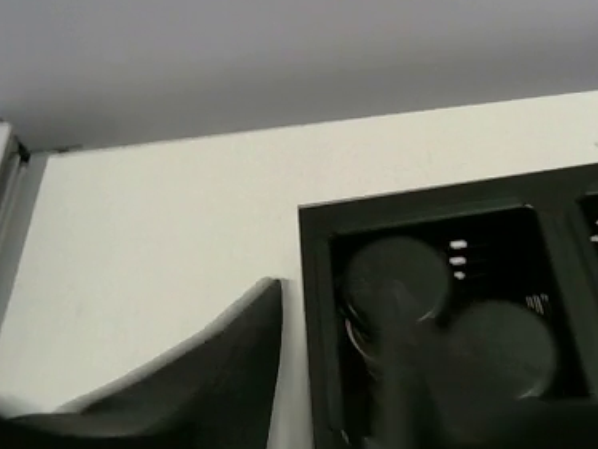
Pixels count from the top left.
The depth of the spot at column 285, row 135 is 17.4 inches.
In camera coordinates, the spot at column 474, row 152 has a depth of 15.8 inches.
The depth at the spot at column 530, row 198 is 8.7 inches.
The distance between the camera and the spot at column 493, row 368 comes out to 7.5 inches.
